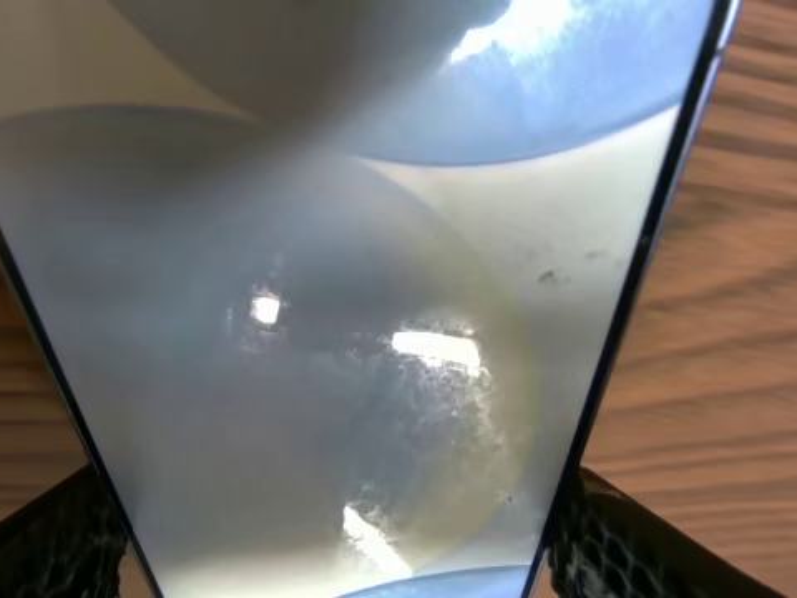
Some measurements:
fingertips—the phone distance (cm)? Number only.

5.7

